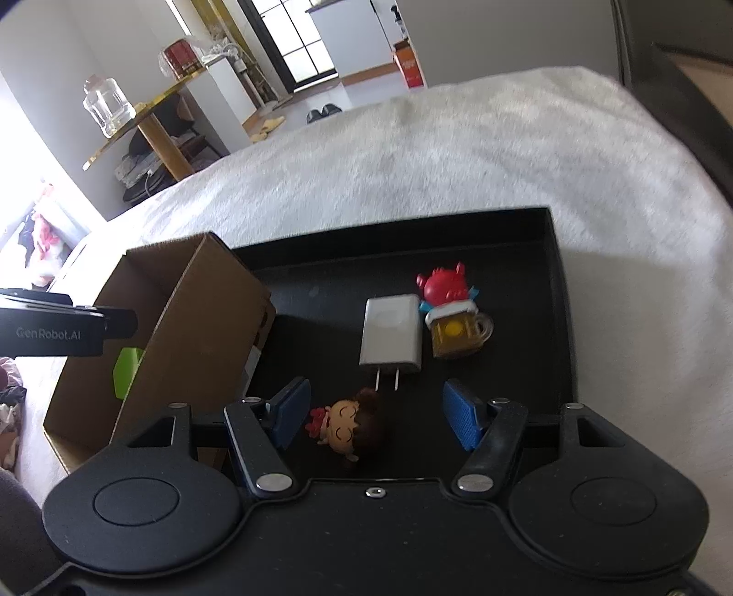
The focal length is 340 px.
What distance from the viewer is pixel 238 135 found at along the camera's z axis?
1.712 m

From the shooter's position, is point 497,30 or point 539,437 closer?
point 539,437

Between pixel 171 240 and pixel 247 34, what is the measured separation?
339.5 centimetres

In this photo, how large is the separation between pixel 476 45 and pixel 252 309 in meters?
1.451

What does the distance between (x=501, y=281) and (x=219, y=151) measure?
74.16 inches

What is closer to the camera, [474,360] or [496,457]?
[496,457]

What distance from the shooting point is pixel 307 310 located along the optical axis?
0.271 meters

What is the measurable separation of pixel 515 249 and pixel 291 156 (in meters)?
0.450

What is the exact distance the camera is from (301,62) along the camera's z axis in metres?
2.597

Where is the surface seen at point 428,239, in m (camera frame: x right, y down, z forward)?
(0.039, -0.048, 0.252)

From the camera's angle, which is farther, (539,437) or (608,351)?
(608,351)

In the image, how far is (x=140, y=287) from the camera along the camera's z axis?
0.286 meters

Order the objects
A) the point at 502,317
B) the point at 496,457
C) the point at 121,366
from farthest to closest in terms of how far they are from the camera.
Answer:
the point at 121,366 > the point at 502,317 > the point at 496,457

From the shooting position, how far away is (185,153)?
53.46 inches

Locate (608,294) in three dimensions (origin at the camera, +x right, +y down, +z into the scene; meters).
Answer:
(0.154, -0.006, 0.188)

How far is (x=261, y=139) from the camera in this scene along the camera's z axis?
2.108 meters

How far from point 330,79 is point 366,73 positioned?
59.4 cm

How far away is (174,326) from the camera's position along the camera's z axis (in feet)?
0.600

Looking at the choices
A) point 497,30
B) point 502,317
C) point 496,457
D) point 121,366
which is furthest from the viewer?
point 497,30

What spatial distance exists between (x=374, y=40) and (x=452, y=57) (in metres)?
1.315

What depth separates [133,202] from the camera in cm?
136.4

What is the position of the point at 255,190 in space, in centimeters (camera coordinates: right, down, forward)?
(-19.3, -18.1, 50.3)

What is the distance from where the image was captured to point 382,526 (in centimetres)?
4.7
